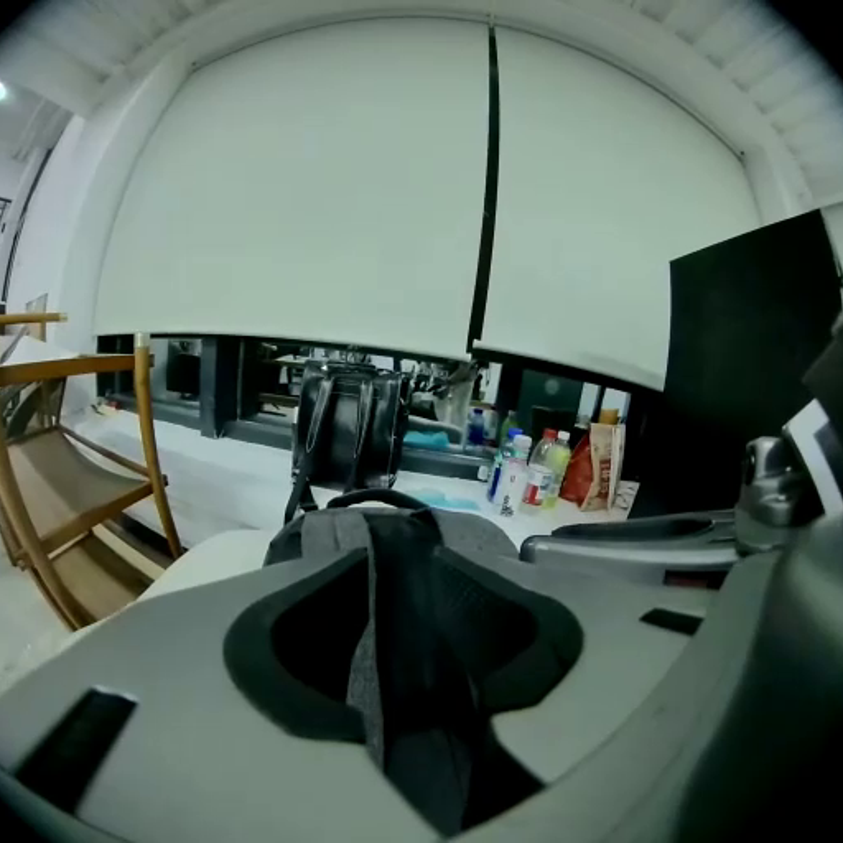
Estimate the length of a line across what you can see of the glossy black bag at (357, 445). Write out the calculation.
Actual size: about 25.8 cm
Edges: (294, 439), (401, 450)
Size in the image = sqrt((401 - 294)^2 + (450 - 439)^2) = 108 px
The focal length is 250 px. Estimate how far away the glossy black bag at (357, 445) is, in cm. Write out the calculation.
Distance = focal length * actual size / size in the image = 250 * 25.8 / 108 = 59.7 cm
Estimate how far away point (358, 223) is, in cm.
54.5
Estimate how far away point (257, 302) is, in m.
0.60
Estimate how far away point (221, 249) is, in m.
0.57
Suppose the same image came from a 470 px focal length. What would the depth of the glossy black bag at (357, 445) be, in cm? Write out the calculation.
Distance = focal length * actual size / size in the image = 470 * 25.8 / 108 = 112.3 cm
